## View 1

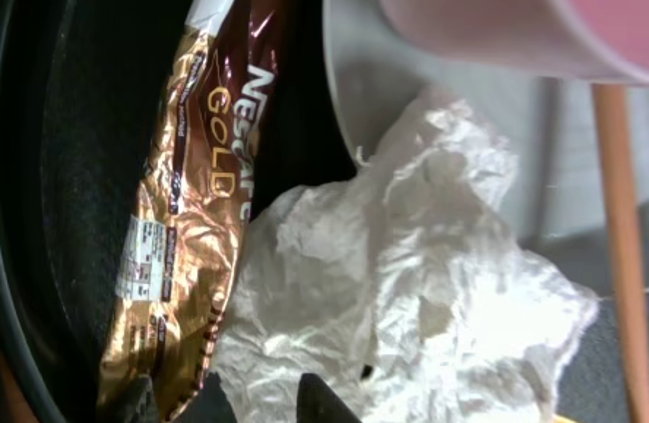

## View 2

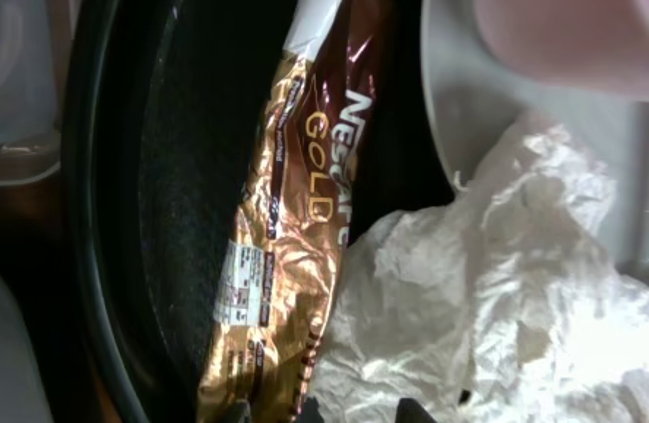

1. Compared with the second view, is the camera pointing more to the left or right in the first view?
Right.
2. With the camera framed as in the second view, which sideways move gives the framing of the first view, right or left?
Right.
